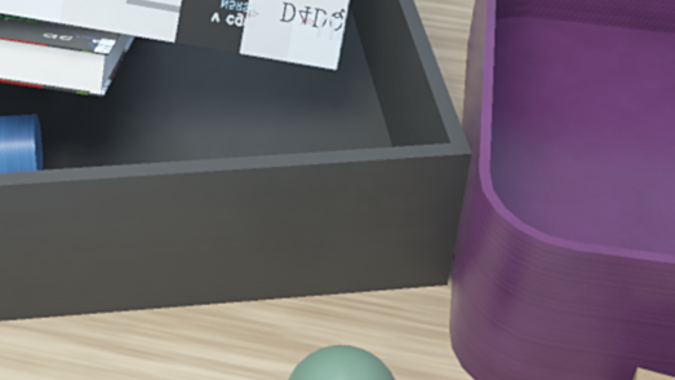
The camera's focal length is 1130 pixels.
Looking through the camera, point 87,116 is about 54.3 cm away.
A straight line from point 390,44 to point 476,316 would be 15.5 cm long.
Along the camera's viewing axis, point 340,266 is 46.4 cm out.
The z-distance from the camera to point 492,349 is 42.9 cm.
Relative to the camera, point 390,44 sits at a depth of 52.8 cm.
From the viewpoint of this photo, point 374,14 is 55.8 cm away.
